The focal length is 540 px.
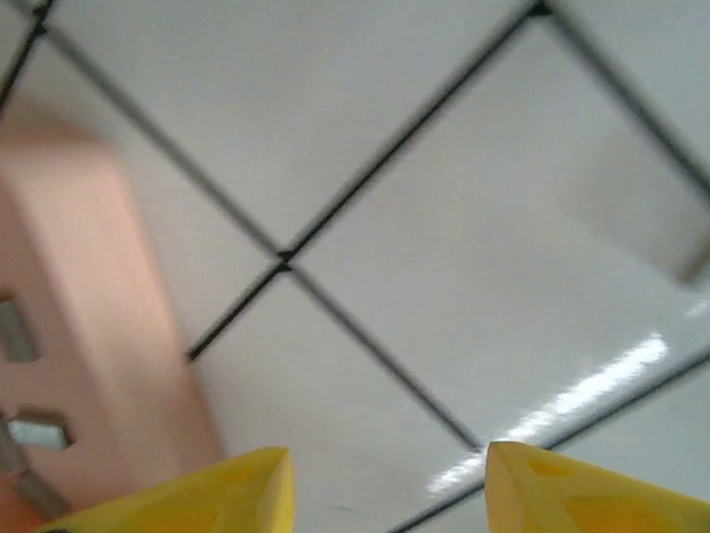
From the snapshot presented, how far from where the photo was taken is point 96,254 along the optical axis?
0.158 meters

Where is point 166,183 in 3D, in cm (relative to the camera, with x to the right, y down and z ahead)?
(-5.8, -2.6, 17.1)

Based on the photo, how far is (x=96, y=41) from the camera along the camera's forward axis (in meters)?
0.160

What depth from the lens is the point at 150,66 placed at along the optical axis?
0.158 metres

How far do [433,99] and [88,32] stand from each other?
0.102 metres

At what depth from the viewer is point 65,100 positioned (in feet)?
0.560

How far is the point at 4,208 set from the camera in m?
0.190

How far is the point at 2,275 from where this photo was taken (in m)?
0.203

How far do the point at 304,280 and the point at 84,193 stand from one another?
6.7cm

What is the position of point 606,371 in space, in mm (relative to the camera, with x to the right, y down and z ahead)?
(73, 30, 153)

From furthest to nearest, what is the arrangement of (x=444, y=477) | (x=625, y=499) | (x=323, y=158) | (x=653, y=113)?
(x=444, y=477)
(x=323, y=158)
(x=653, y=113)
(x=625, y=499)

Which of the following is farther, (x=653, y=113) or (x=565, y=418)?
(x=565, y=418)

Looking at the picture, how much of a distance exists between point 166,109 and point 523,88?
101 millimetres

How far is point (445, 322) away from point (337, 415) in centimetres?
5.4

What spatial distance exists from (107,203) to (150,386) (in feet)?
0.190

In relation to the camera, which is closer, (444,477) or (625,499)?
(625,499)

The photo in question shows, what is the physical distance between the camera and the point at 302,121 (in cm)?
15.2

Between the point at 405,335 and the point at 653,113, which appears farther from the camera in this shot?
the point at 405,335

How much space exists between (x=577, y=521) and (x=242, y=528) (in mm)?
42

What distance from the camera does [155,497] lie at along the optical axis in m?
0.073

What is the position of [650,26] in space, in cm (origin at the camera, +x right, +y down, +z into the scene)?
(6.7, -5.4, 12.0)

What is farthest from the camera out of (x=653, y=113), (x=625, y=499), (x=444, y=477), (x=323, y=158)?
(x=444, y=477)

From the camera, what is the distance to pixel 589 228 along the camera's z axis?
140mm
